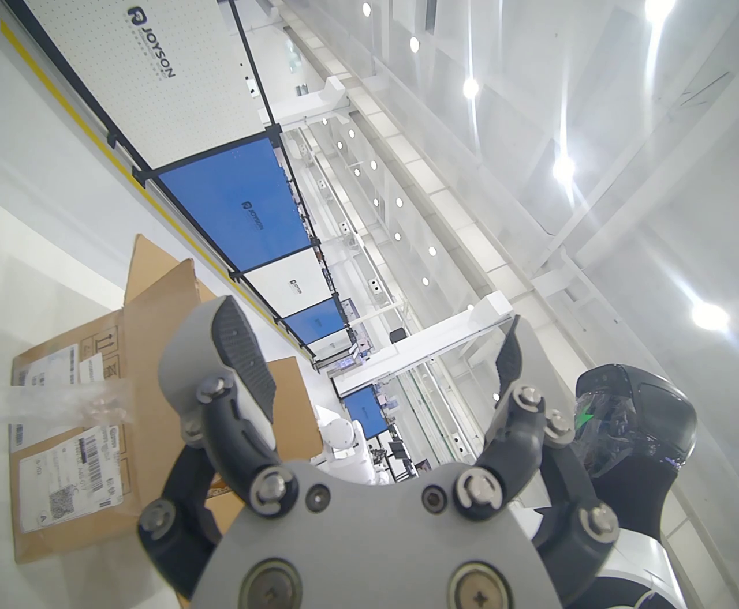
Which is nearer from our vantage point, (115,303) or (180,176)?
(115,303)

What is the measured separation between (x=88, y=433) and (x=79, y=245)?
1610mm

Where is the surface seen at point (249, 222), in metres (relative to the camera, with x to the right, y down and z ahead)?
(-1.309, -0.832, 2.774)

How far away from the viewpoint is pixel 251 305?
3514 millimetres

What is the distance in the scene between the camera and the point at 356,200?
7.739m

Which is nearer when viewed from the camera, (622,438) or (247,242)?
(622,438)

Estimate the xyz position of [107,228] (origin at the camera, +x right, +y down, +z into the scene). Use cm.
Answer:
(-155.3, -43.8, 149.5)

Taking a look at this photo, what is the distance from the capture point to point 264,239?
3.018 metres

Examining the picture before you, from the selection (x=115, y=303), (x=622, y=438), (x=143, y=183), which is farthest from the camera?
(x=143, y=183)

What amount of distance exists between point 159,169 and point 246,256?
119.6 cm

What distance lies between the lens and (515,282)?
5.214 meters

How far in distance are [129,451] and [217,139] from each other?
2495 mm

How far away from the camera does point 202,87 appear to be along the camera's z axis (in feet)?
5.721

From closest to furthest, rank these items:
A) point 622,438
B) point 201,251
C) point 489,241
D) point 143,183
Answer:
point 622,438
point 143,183
point 201,251
point 489,241

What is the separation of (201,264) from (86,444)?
2.760m

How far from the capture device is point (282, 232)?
3054mm

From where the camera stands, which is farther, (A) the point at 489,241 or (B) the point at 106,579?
(A) the point at 489,241

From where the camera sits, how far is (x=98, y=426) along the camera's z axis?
0.247 metres

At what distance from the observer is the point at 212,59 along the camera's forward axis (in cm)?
164.0

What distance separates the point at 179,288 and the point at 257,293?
3.664 meters

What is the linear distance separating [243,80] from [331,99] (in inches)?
233.19

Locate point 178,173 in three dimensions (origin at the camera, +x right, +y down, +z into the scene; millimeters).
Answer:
(-1591, -1047, 2120)

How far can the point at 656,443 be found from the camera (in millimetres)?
381
